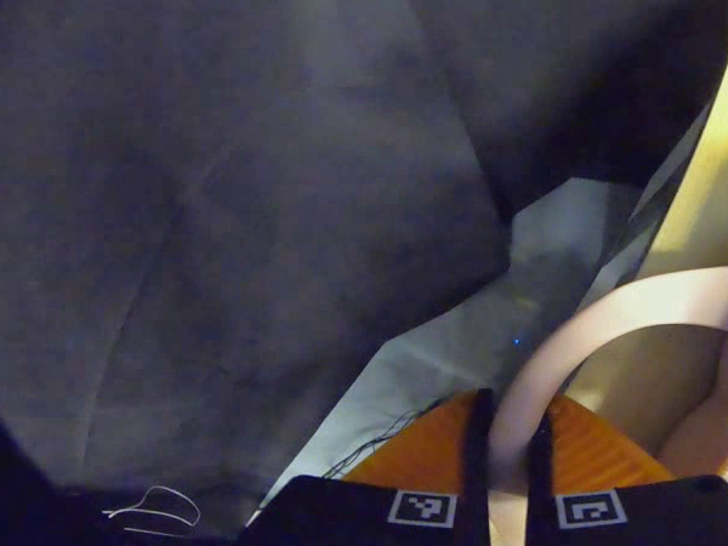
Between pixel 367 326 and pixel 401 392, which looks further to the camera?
pixel 401 392

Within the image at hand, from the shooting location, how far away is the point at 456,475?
0.278 feet

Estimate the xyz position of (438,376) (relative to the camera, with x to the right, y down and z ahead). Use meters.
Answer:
(0.151, 0.265, 0.850)

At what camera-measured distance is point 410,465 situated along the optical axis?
3.63 inches

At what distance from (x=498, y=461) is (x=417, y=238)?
0.424 meters

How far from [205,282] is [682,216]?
46.4 cm

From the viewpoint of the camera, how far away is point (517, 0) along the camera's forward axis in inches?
11.34

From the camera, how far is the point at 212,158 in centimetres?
32.3

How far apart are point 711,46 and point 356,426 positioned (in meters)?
1.129

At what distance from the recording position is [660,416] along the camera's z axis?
4.85 inches

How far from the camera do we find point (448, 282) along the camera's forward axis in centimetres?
65.6

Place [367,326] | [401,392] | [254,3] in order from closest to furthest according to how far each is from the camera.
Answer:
[254,3] < [367,326] < [401,392]

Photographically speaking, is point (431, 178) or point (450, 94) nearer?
point (450, 94)

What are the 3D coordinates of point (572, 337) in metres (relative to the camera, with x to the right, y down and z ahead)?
(0.061, 0.024, 0.107)

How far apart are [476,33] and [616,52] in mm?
243

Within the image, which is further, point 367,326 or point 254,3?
point 367,326

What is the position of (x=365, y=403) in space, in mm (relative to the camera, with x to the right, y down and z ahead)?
(-20, 354, 913)

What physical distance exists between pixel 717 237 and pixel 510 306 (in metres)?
0.704

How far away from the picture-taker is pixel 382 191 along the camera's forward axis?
416 millimetres

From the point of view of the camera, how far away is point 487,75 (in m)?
0.360

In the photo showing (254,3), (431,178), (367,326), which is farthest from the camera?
(367,326)

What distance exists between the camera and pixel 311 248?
0.468m
